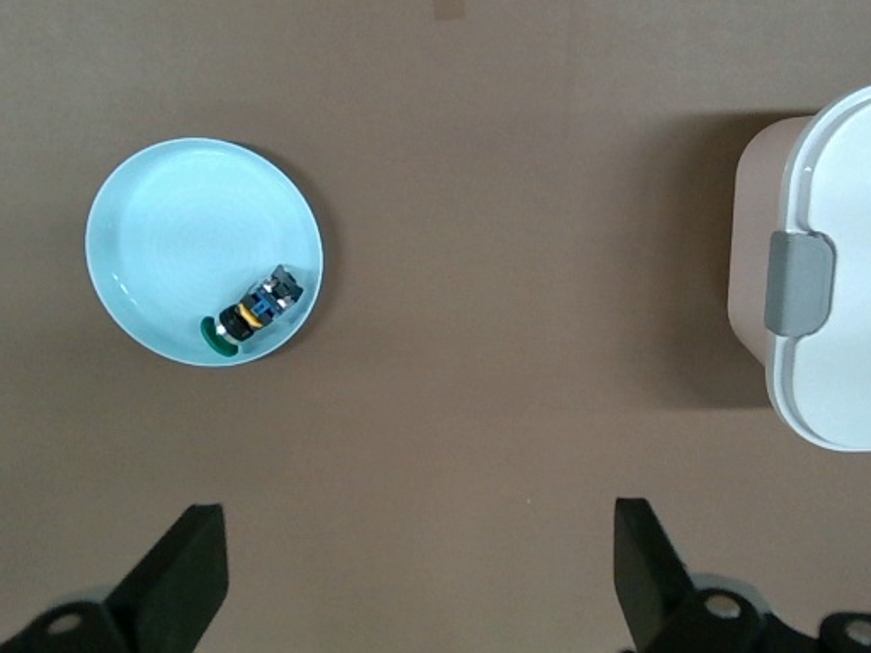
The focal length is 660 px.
Would the pale blue plate go between two walls 0.35 metres apart? True or false? Answer: True.
